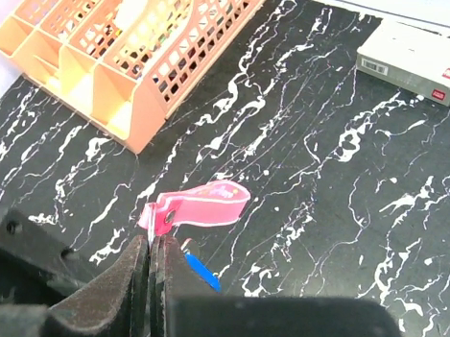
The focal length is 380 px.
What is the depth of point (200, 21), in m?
0.489
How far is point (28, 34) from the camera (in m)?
0.625
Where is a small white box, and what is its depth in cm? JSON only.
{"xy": [422, 61], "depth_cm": 40.5}
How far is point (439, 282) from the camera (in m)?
0.354
